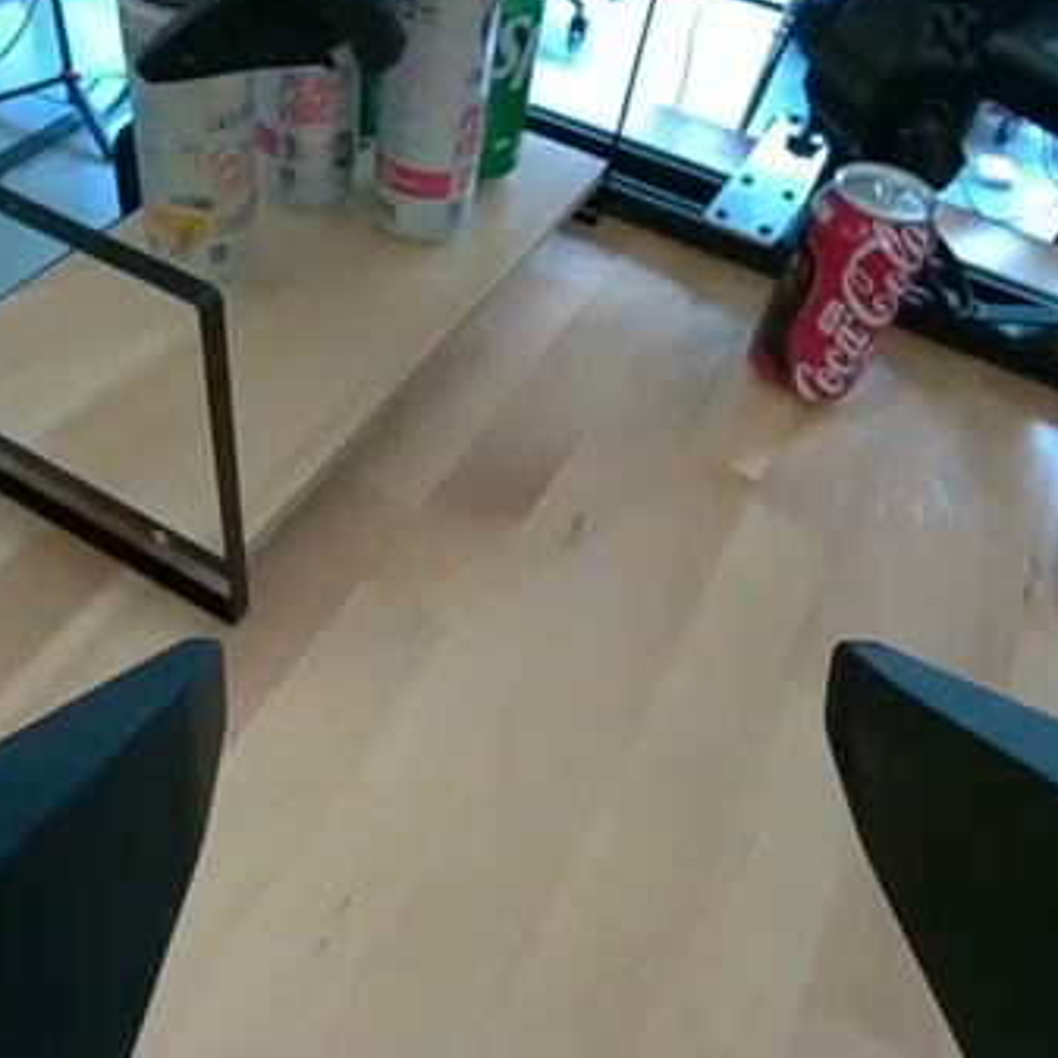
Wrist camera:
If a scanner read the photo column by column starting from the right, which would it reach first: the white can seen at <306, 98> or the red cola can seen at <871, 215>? The red cola can.
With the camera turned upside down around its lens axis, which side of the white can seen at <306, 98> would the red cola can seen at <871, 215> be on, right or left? Left.
